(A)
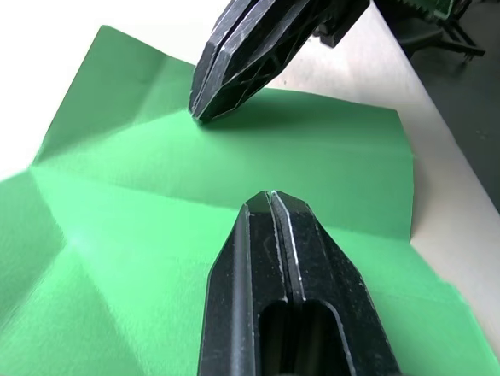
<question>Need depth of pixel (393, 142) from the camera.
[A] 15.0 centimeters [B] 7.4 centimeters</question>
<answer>[A]</answer>
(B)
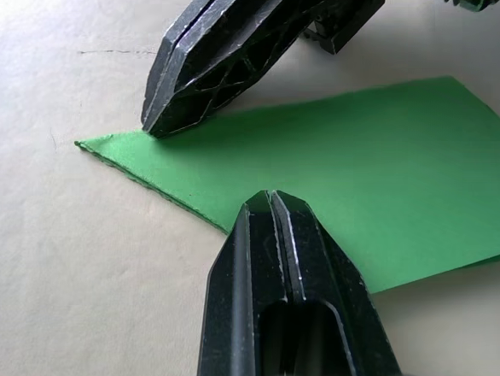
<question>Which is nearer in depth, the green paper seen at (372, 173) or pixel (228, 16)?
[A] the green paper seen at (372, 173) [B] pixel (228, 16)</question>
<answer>[B]</answer>
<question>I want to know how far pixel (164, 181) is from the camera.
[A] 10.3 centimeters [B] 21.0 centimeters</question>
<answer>[A]</answer>
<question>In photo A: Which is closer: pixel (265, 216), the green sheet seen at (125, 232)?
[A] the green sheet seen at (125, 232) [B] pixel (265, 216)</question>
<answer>[B]</answer>
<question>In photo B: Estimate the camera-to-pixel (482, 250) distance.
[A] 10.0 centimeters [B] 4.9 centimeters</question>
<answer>[A]</answer>
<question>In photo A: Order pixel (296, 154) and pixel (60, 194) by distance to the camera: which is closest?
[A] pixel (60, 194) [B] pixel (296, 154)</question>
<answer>[A]</answer>
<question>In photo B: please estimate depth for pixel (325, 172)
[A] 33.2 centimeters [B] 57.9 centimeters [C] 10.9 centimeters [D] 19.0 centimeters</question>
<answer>[C]</answer>
